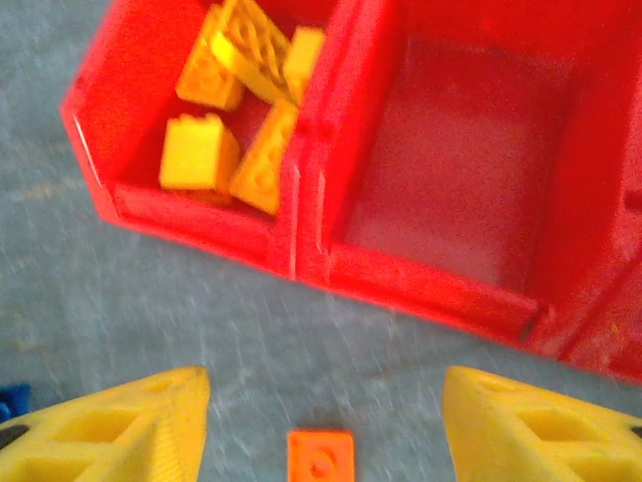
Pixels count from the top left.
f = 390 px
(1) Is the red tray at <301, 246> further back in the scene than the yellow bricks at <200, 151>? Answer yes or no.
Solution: No
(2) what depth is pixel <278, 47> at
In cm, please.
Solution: Approximately 23.2 cm
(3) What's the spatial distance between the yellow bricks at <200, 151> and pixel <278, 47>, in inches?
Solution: Approximately 3.1 in
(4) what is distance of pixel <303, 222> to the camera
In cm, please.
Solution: Approximately 16.9 cm
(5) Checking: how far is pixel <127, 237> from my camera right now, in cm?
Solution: Approximately 24.8 cm
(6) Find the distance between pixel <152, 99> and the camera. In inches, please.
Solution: Approximately 8.6 in
